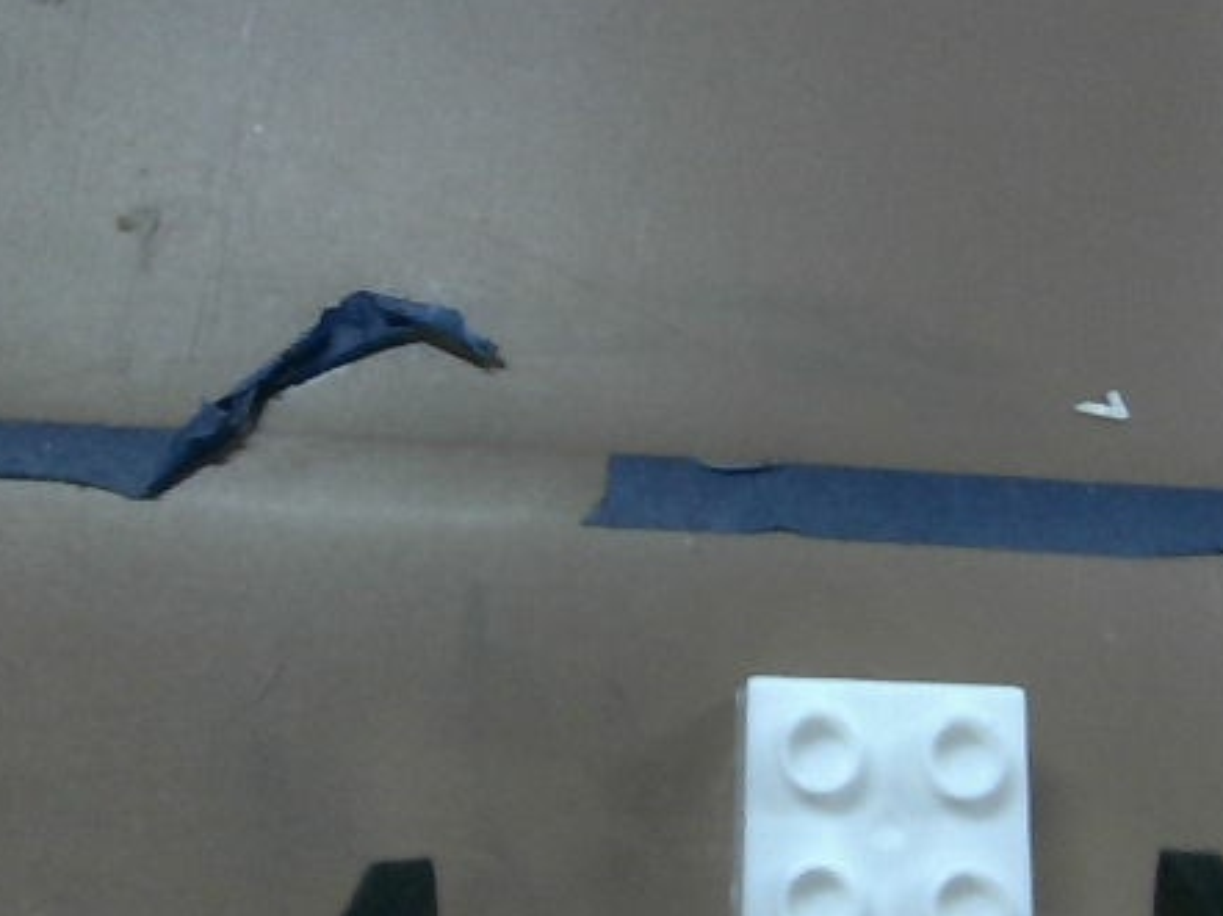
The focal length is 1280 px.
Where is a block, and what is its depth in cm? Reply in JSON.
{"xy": [884, 792], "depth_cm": 14.2}
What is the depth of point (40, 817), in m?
0.157
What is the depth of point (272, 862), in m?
0.157
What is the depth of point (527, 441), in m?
0.173
